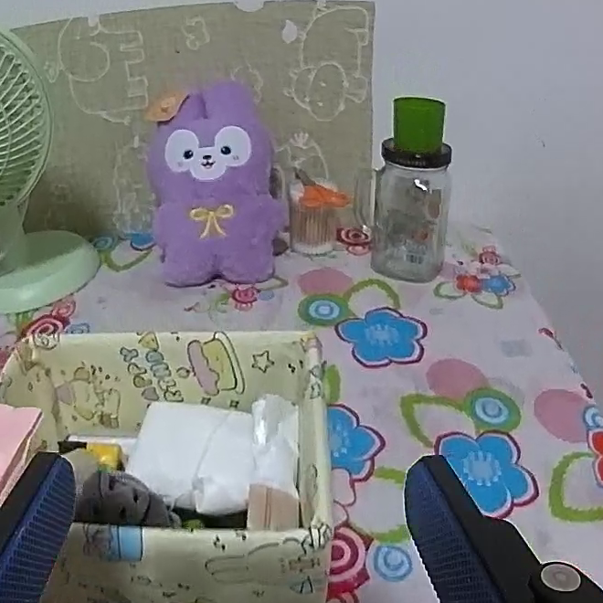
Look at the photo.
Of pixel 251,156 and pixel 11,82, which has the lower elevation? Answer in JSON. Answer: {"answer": "pixel 251,156"}
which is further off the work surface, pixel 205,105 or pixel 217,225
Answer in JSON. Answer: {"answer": "pixel 205,105"}
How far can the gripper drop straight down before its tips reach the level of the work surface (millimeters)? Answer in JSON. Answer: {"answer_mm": 197}
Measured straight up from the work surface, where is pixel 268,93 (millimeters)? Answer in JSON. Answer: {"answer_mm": 169}
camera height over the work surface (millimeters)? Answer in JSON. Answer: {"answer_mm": 299}
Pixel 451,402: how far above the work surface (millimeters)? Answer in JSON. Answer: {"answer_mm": 0}
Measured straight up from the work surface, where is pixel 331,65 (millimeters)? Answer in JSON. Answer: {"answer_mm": 202}
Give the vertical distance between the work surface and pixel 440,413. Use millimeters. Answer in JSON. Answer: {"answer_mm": 0}
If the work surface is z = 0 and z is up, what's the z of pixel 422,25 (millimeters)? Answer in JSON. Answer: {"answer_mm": 253}
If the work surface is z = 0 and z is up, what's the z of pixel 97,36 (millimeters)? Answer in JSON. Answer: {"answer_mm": 255}
